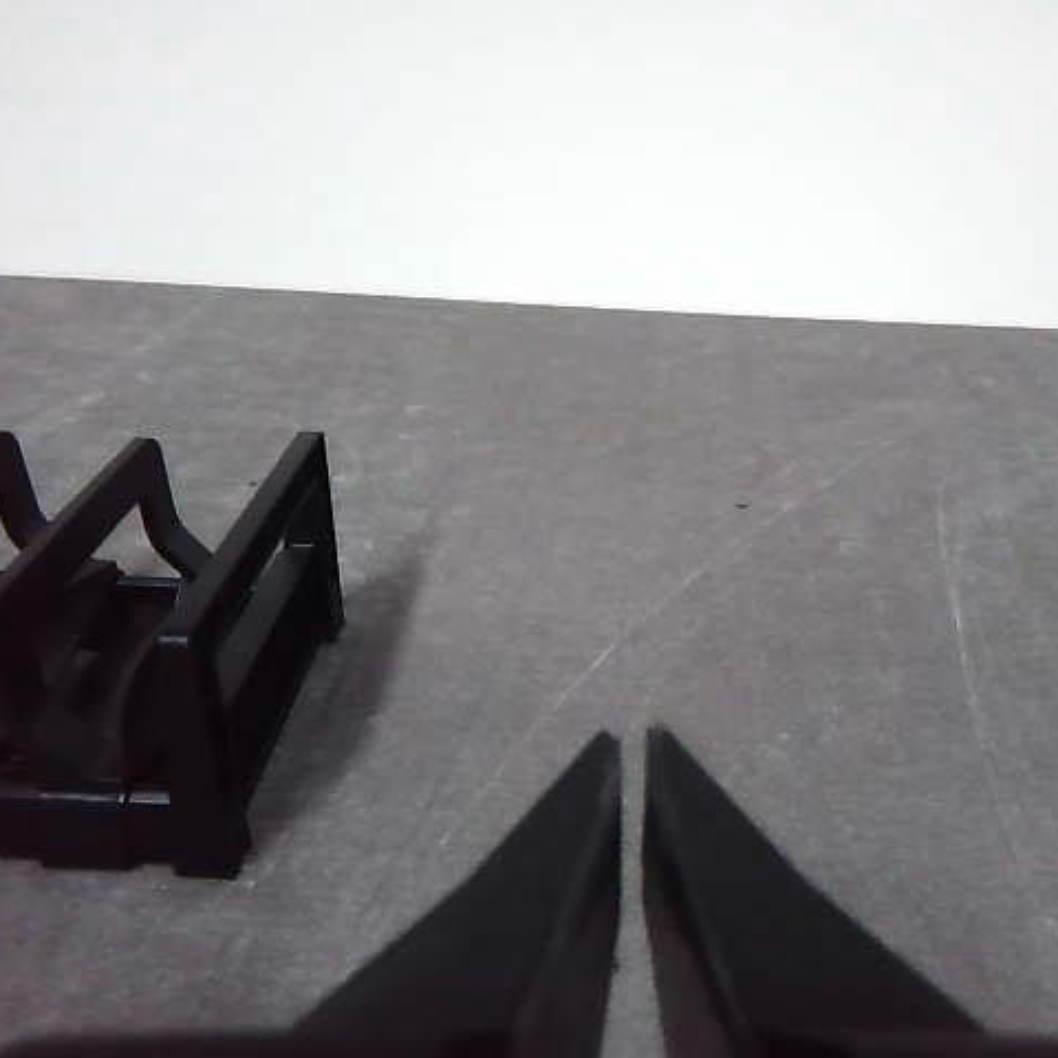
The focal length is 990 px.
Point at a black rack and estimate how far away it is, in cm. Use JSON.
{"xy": [142, 761], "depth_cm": 27.0}
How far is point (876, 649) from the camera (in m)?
0.375
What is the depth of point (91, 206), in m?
0.685
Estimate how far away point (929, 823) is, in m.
0.299
